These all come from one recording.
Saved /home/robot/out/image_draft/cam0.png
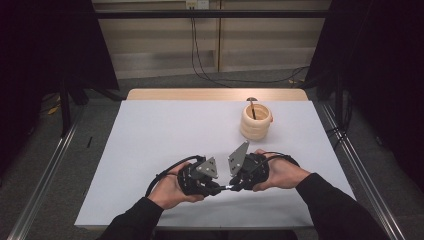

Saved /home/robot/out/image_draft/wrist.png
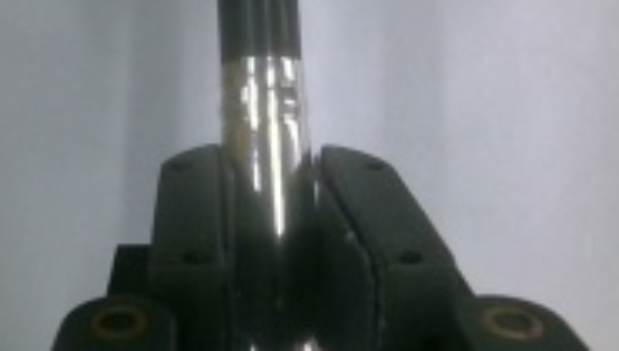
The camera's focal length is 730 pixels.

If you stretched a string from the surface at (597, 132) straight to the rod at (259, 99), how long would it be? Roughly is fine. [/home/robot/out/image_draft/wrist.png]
Measured point to point, the surface at (597, 132) and the rod at (259, 99) are 12 cm apart.

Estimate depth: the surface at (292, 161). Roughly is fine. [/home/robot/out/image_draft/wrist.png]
Measured from the camera, the surface at (292, 161) is 9 cm away.

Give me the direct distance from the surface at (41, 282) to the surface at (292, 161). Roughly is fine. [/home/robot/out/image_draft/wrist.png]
A straight line from the surface at (41, 282) to the surface at (292, 161) would be 10 cm long.

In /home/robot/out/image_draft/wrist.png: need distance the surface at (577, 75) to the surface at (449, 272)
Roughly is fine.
As the crow flies, the surface at (577, 75) to the surface at (449, 272) is 13 cm.

